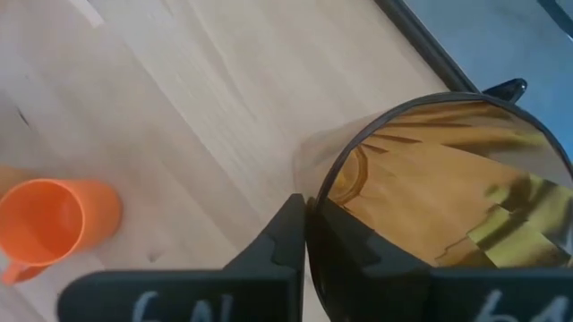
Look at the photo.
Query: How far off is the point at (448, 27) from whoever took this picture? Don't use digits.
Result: one hundred thirty-three centimetres
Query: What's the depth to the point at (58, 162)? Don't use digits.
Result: thirty-seven centimetres
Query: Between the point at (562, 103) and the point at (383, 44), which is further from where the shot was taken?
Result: the point at (562, 103)
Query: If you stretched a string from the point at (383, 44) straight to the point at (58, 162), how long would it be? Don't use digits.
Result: forty-one centimetres
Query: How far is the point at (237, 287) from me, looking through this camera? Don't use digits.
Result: three centimetres
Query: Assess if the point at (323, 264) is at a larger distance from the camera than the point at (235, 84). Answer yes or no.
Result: no
